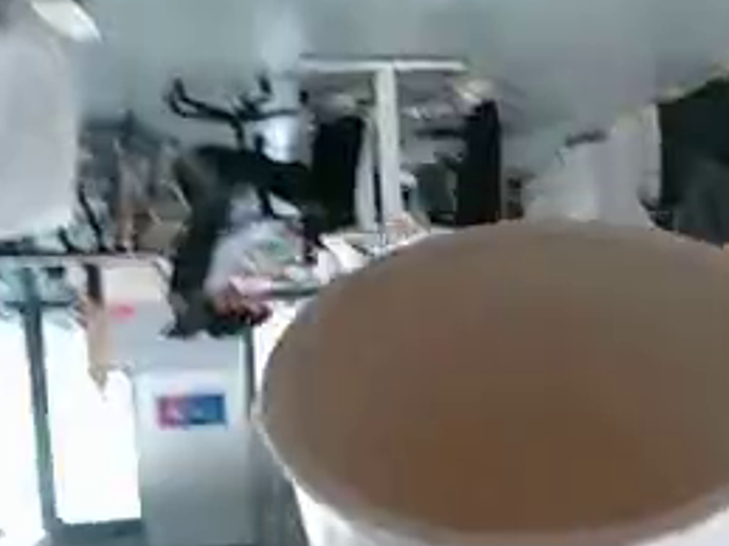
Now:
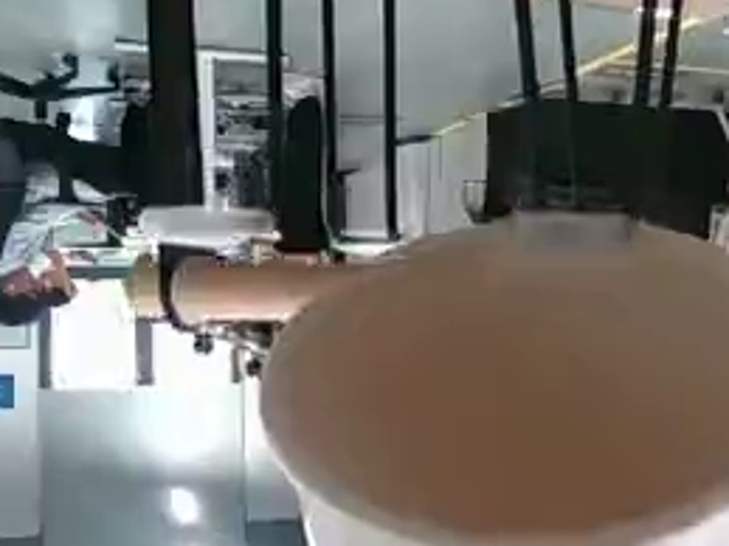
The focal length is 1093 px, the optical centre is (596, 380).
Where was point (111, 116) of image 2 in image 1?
[302, 139]
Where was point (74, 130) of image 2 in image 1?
[269, 152]
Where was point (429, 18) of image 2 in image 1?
[591, 5]
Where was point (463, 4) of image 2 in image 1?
out of view
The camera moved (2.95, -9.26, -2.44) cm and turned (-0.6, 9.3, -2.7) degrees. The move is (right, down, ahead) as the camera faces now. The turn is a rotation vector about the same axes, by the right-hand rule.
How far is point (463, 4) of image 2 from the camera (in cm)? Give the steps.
Same point in image 1: out of view, so can't triangulate
Estimated depth ≈ 332.6 cm
